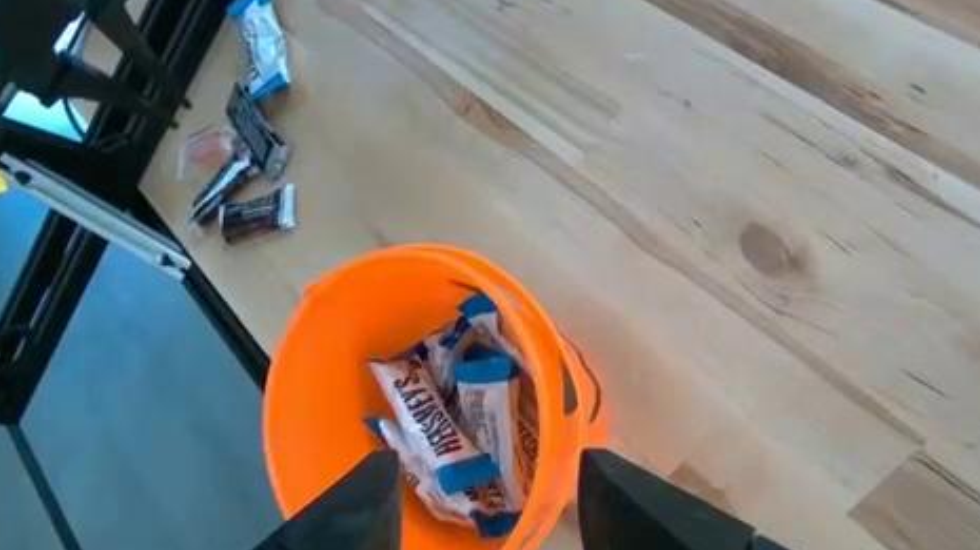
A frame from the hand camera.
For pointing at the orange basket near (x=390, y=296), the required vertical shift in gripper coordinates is down.
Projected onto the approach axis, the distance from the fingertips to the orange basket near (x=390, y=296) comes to 22.6 cm.
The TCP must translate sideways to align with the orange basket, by 3.2 cm left.
